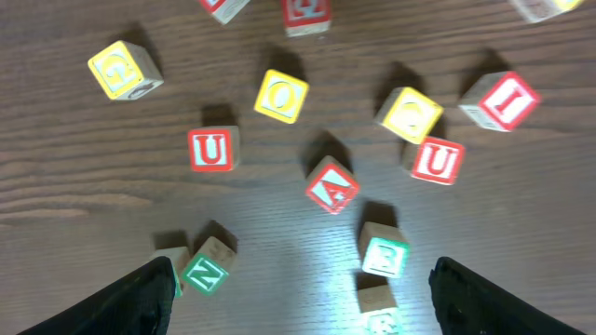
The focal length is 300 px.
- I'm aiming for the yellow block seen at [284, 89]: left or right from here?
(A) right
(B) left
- B
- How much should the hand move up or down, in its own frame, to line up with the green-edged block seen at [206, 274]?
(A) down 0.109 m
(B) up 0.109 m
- A
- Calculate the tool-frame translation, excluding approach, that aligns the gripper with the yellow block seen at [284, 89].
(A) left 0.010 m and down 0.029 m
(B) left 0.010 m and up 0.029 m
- B
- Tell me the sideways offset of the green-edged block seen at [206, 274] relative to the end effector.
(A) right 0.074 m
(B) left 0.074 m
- B
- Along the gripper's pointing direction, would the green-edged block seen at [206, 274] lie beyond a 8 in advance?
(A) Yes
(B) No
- B
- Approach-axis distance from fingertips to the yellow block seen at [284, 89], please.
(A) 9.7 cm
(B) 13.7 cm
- B
